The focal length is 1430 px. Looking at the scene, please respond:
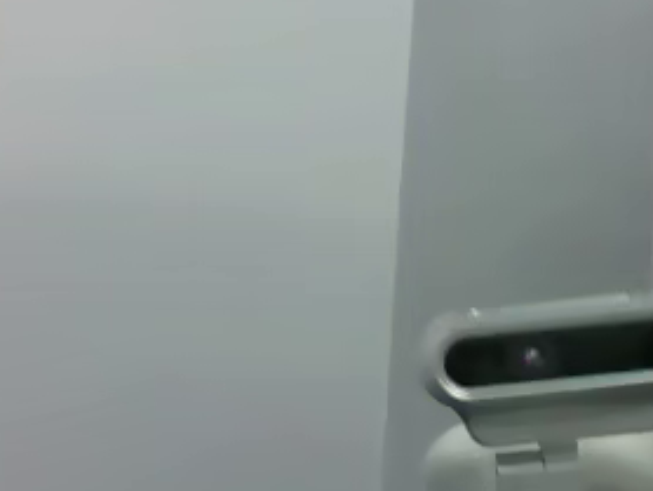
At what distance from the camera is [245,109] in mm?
912

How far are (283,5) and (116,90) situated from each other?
119 mm

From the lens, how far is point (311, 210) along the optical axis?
0.92m

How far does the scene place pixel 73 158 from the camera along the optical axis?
35.23 inches

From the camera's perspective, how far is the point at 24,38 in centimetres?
88.5

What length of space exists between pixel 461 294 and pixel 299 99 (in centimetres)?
19.8

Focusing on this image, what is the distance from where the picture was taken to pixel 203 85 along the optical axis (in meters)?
0.91

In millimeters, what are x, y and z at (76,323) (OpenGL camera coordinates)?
(-158, -49, -900)

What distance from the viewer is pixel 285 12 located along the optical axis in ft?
3.00

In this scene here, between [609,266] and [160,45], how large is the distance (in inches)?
14.70

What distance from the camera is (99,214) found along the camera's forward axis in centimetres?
89.9

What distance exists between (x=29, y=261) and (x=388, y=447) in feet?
0.86

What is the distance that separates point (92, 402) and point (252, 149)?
0.628ft

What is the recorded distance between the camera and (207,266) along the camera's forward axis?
2.994 feet

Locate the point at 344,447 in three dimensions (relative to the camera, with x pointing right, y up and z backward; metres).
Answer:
(0.012, -0.133, -0.935)

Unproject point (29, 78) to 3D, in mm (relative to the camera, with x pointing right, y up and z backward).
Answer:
(-184, 103, -887)

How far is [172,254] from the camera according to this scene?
0.91m

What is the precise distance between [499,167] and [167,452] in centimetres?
31.4
